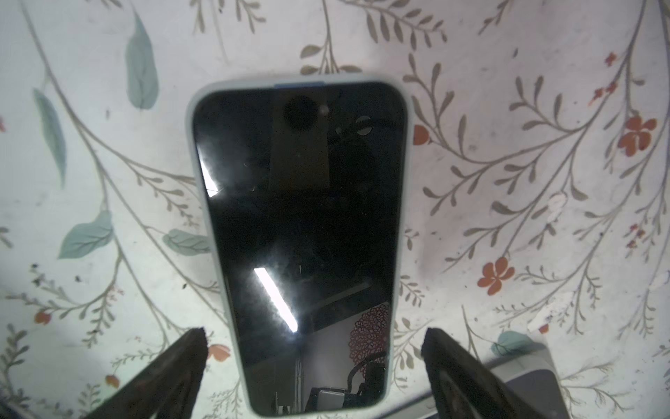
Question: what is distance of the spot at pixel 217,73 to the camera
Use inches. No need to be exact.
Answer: Close to 3 in.

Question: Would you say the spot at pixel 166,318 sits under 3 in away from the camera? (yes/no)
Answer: No

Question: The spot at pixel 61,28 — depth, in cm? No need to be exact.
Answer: Maybe 7 cm.

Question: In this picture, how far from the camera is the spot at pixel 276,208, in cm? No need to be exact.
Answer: Approximately 9 cm.

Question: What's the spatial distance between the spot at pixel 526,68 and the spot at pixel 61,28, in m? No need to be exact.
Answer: Roughly 0.16 m.

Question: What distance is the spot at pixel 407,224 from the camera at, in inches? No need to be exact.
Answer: 4 in, roughly.

